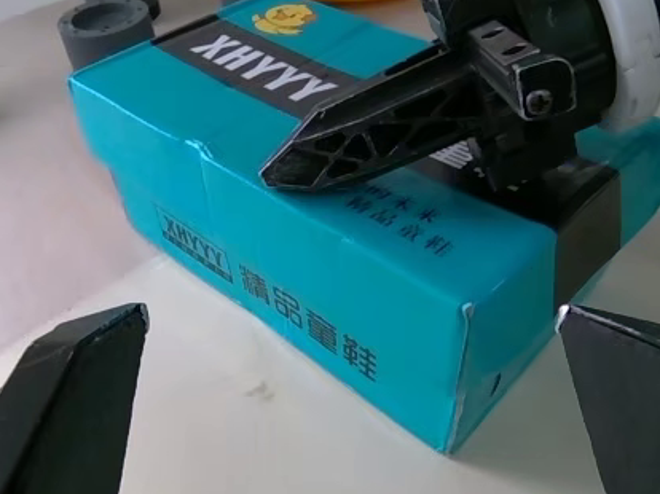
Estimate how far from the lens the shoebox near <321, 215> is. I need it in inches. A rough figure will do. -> 8 inches
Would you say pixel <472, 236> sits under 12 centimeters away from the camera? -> No
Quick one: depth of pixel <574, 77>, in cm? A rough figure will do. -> 17 centimeters
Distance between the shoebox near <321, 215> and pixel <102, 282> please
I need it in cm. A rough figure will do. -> 13 centimeters
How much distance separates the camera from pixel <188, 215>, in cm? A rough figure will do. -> 25 centimeters
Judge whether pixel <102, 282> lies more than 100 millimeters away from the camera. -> Yes
